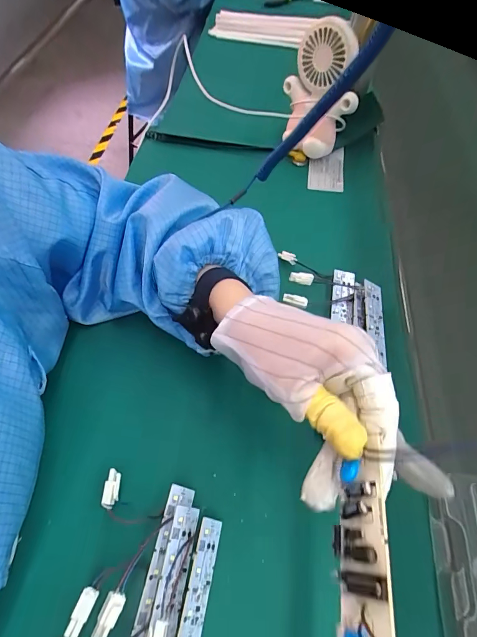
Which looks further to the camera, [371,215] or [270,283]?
[371,215]

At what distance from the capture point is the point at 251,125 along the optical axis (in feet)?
2.23

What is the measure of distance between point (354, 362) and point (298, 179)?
15.23 inches

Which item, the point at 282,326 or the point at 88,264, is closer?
the point at 282,326

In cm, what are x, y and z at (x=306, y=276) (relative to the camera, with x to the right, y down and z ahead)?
(6.9, -4.3, 36.3)

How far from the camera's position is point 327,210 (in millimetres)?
511

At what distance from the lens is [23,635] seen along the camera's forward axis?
0.24 m

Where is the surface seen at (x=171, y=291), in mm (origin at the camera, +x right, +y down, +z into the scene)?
(-50, -20, 266)

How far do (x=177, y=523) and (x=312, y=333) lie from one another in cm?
17.7

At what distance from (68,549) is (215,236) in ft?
0.88

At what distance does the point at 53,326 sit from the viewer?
311mm

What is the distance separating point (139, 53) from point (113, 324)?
4.751ft

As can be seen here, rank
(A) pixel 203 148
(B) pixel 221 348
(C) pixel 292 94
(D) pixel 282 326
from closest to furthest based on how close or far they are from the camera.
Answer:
(D) pixel 282 326 < (B) pixel 221 348 < (C) pixel 292 94 < (A) pixel 203 148

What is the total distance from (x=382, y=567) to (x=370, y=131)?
0.51 metres

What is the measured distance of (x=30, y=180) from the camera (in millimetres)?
255

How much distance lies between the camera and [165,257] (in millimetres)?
256

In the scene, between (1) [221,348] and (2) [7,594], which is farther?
(2) [7,594]

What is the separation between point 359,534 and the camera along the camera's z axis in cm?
15.3

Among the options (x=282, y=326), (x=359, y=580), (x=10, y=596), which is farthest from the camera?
(x=10, y=596)

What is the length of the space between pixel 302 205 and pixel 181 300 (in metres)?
0.31

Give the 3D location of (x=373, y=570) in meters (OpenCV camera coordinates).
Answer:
(0.054, 0.100, 0.141)

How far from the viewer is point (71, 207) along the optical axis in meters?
0.29

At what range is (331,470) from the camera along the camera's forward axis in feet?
0.60
